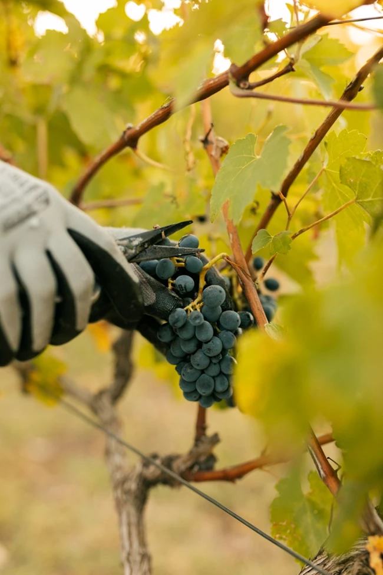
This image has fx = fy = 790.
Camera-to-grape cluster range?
58.7 cm
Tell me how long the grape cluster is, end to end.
12.5 cm
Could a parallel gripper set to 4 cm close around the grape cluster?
nope
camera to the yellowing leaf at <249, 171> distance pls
57.2 cm
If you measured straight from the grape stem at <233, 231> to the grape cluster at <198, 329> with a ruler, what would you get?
11.3 cm
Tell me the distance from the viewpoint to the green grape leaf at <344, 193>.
65.5 cm
